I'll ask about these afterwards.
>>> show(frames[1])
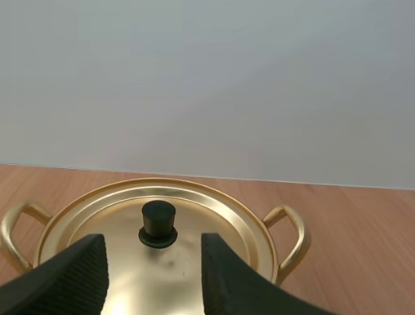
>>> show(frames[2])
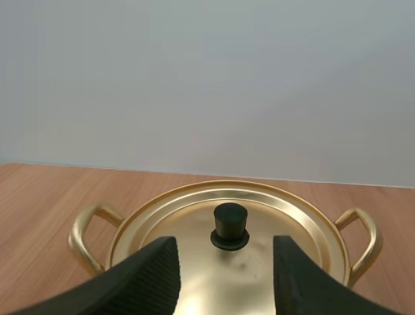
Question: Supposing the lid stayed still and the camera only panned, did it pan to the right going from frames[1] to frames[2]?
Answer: no

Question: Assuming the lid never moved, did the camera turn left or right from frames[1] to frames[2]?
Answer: left

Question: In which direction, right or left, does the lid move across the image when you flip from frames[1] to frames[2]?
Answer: right

